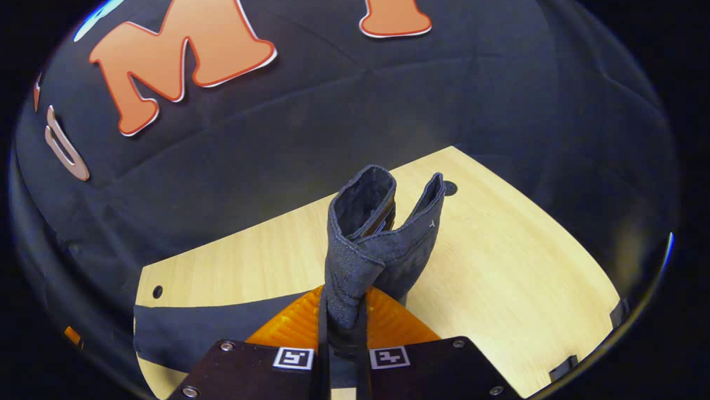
Question: Give the depth of the spot at (445, 330) relative to the camera.
A: 39.4cm
B: 25.1cm
Answer: B

Question: Give the depth of the spot at (378, 159) relative to the camera.
A: 52.0cm
B: 74.4cm
Answer: A

Question: Give the depth of the spot at (231, 149) relative to the camera.
A: 20.2cm
B: 37.6cm
C: 130.2cm
D: 70.0cm
Answer: B

Question: Give the depth of the spot at (370, 109) relative to the camera.
A: 41.6cm
B: 27.1cm
Answer: A

Question: Give the depth of the spot at (242, 201) relative to the camera.
A: 47.0cm
B: 33.3cm
C: 66.3cm
Answer: A

Question: Give the depth of the spot at (304, 280) relative to the camera.
A: 36.5cm
B: 22.8cm
Answer: A

Question: Give me the direct distance from the spot at (304, 280) to the spot at (242, 201).
A: 35.9cm
B: 25.1cm
Answer: B

Question: How far is the spot at (378, 159) located from the spot at (445, 330)?
A: 42.0cm
B: 88.5cm
C: 186.6cm
Answer: A

